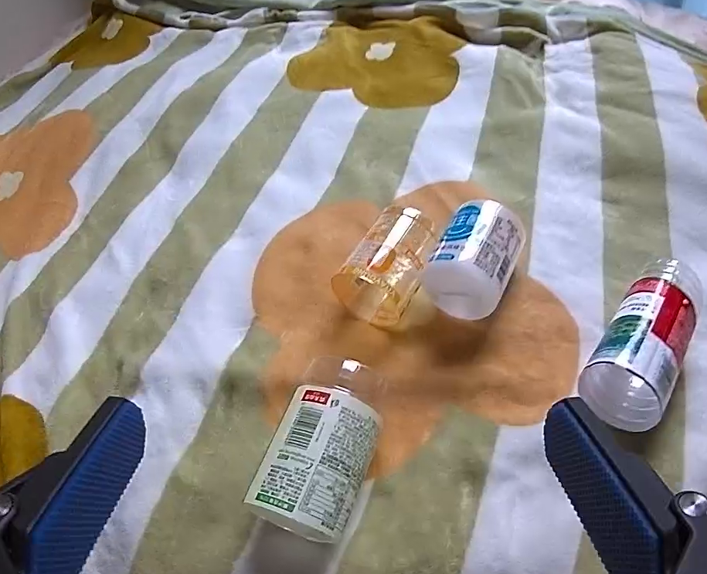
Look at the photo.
Query: Which one's further back, the spot at pixel [648, 86] or the spot at pixel [246, 95]? Answer in a sentence.
Result: The spot at pixel [246, 95] is the more distant one.
Query: How far does the spot at pixel [474, 36] lie from the point of view of this shot? Tell me briefly.
Result: Around 58.2 cm.
Query: distance camera the spot at pixel [679, 302]
Tell me briefly.
Result: Close to 27.1 cm.
